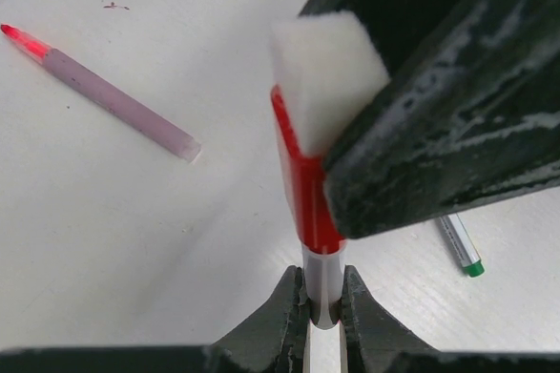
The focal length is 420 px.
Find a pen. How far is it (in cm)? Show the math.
Position in the image: (61, 67)
Opposite edges: (0, 26), (196, 154)
Span in the image = √((196 − 0)² + (154 − 26)²) = 234 px
Real span ≈ 10.5 cm
Distance from the camera = focal length × real span ÷ span in the image = 420 × 10.5 ÷ 234 = 18.8 cm
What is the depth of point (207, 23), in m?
0.22
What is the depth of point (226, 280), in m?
0.21
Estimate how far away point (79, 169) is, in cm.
19.8
